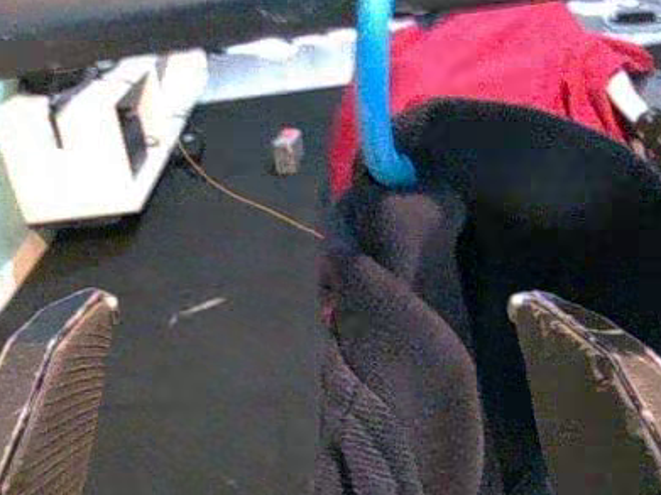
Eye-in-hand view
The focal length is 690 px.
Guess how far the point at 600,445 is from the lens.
about 0.086 meters
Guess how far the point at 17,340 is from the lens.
about 0.088 meters
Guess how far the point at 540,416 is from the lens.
about 0.104 meters
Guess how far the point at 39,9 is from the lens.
about 0.145 meters
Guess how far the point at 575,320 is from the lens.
about 0.098 meters
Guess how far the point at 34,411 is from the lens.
about 0.075 meters
